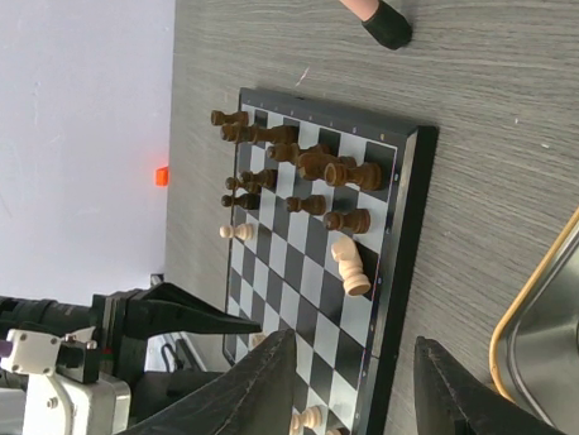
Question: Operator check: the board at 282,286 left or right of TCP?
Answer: left

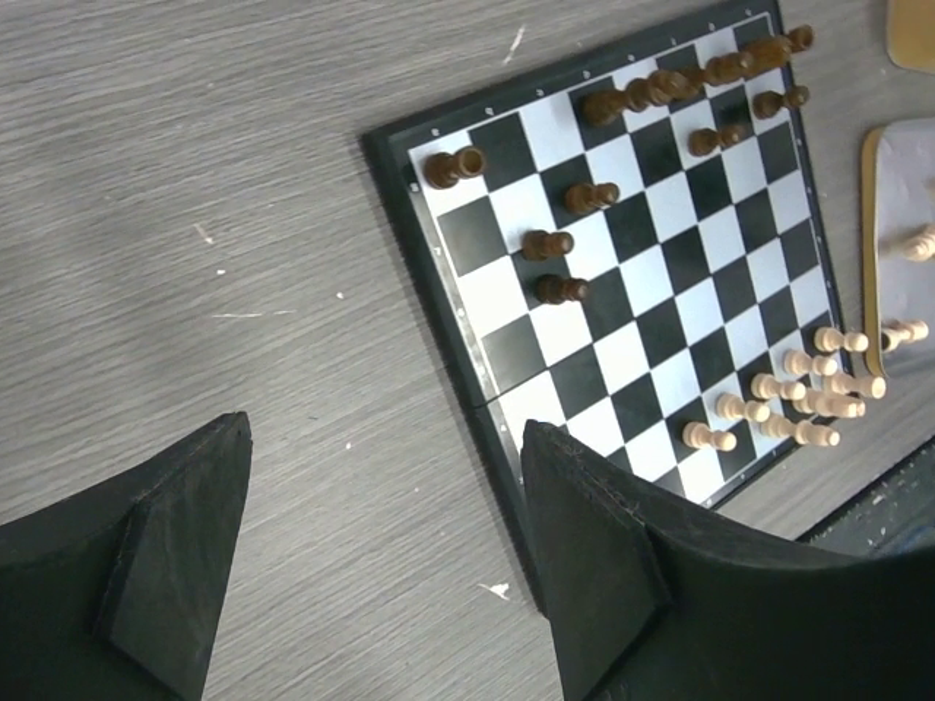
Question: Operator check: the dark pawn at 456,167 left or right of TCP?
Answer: right

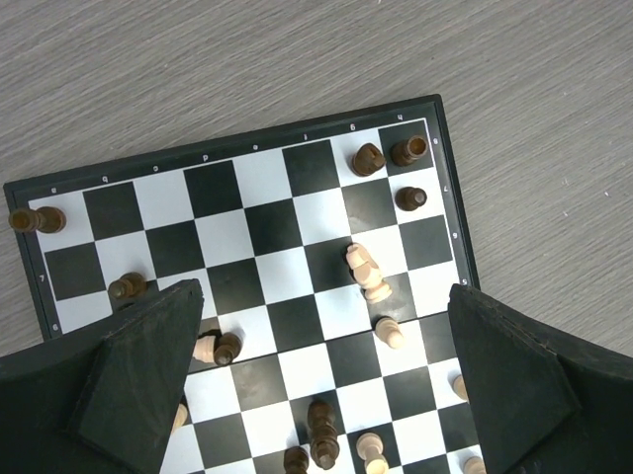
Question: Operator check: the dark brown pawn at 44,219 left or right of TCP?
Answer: left

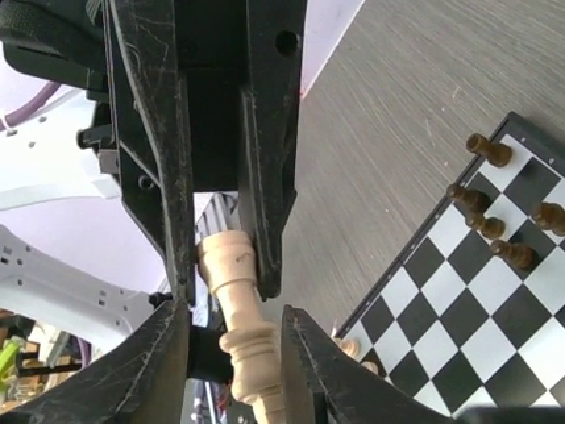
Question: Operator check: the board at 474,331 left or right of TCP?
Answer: right

